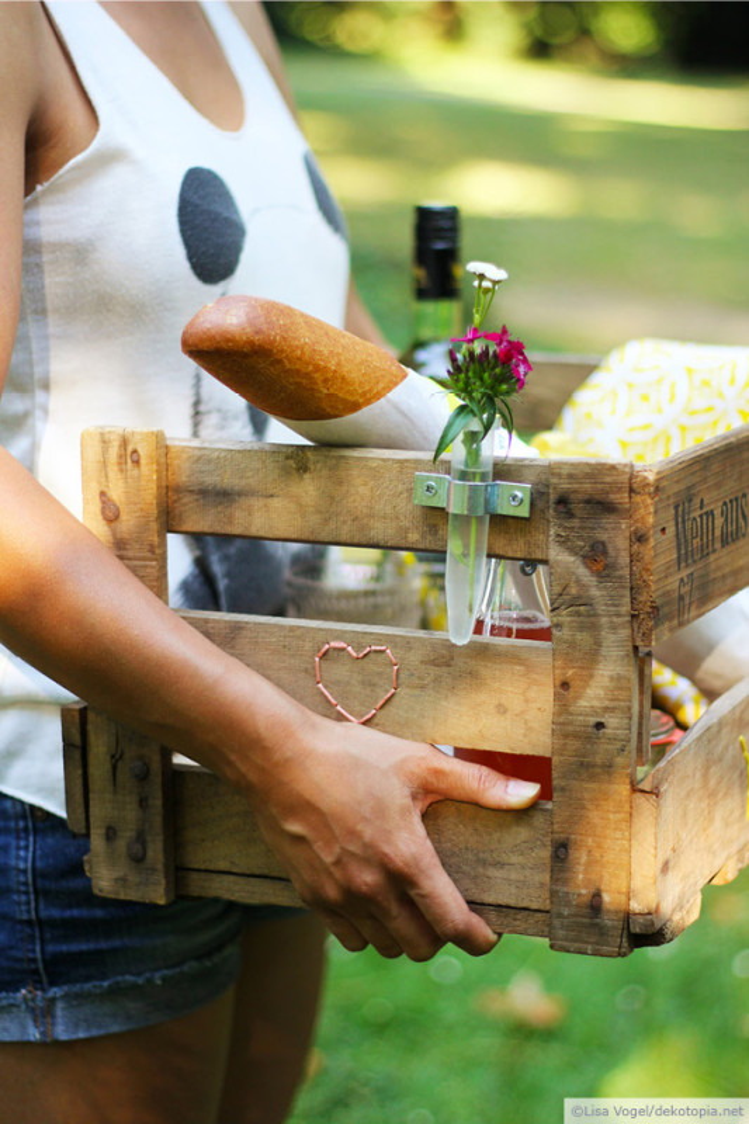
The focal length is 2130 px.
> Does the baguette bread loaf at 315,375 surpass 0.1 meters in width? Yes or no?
no
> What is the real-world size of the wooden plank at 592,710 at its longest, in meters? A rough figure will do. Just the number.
0.3
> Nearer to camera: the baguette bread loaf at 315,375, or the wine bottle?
baguette bread loaf
